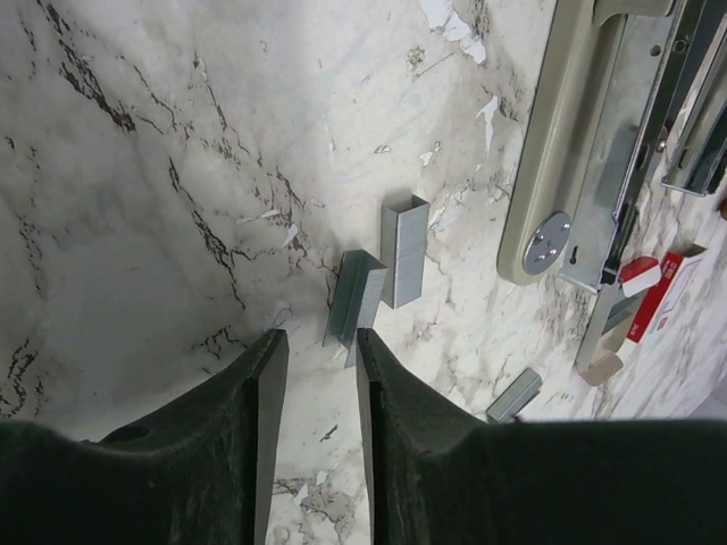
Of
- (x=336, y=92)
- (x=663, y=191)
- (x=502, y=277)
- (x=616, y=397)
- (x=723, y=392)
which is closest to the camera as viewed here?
(x=336, y=92)

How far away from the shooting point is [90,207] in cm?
10.0

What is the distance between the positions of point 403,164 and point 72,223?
9.0cm

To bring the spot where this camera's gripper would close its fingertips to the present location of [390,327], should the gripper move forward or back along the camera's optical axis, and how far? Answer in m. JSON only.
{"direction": "forward", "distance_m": 0.036}

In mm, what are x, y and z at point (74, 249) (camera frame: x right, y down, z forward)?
(-62, -5, 102)

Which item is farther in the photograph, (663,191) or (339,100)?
(663,191)

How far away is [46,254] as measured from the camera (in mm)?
99

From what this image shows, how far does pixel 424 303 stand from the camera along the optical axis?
0.19m

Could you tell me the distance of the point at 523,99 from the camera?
168mm

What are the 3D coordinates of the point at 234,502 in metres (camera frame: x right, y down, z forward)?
(-0.020, 0.036, 0.077)

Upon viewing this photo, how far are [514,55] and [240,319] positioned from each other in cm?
11.5

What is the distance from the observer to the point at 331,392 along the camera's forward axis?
18.1 centimetres

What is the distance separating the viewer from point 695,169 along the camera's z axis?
0.20m

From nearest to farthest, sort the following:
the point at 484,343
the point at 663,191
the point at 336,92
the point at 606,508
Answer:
the point at 606,508, the point at 336,92, the point at 484,343, the point at 663,191

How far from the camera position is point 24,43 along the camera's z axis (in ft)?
0.27

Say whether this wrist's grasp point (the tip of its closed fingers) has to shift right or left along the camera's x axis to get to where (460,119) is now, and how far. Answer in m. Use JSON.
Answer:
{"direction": "right", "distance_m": 0.043}

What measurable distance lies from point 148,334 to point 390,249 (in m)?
0.07

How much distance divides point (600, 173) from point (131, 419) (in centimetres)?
16.8

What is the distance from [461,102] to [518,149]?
0.128 ft

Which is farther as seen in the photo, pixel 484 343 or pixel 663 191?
pixel 663 191

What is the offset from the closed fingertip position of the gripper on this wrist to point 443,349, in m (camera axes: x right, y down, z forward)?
(0.048, 0.013, 0.066)

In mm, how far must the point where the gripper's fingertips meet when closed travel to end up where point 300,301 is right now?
12

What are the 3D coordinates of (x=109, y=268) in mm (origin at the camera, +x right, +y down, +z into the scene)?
(-58, -1, 108)

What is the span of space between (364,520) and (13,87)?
0.788 ft

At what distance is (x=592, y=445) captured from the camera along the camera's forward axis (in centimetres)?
3.4

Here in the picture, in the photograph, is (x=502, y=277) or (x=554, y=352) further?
(x=554, y=352)

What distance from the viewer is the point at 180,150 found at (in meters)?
0.11
